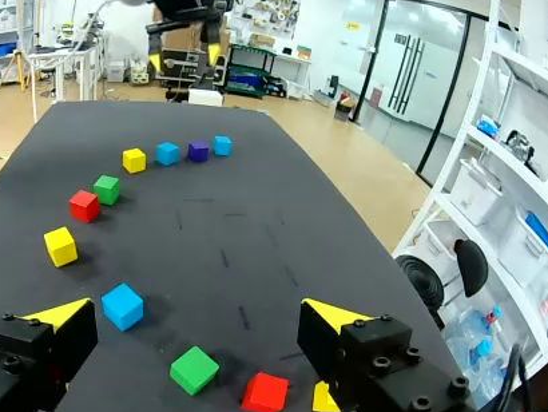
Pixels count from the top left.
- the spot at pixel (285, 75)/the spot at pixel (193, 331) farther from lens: the spot at pixel (285, 75)
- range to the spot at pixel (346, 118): 4.3 m
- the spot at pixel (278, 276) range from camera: 0.4 m
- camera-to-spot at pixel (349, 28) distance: 4.2 m
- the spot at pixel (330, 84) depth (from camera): 4.8 m
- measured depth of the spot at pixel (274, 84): 4.3 m
